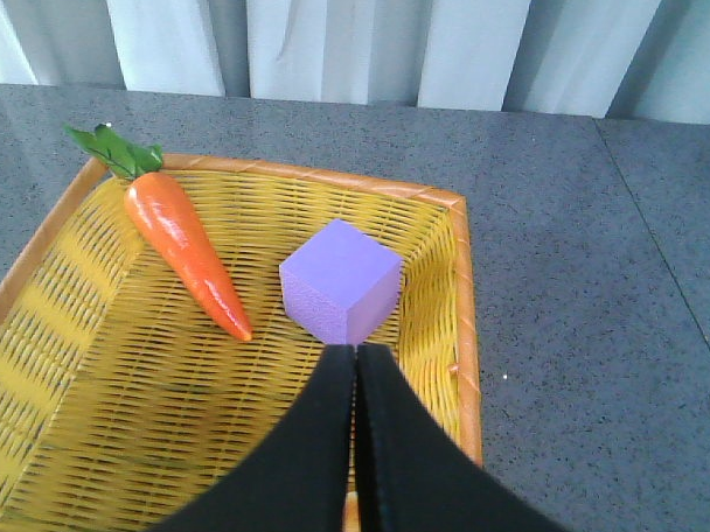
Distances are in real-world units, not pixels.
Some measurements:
The segment joining the spot at (290, 425) and the spot at (204, 484) has a length of 29.8 centimetres.
distance from the spot at (123, 391) to the spot at (494, 144) is roughly 42.6 centimetres
The distance of the spot at (451, 90) from the spot at (454, 118) is about 3.0 centimetres.
Of the spot at (454, 118) and the spot at (123, 391), the camera is farther from the spot at (454, 118).
Between the spot at (446, 198) and the spot at (451, 90), the greater distance from the camera belongs to the spot at (451, 90).
Of the spot at (290, 425) and the spot at (204, 484), the one nearer the lens is the spot at (290, 425).
The camera is separated from the spot at (494, 144) by 60.1 centimetres.
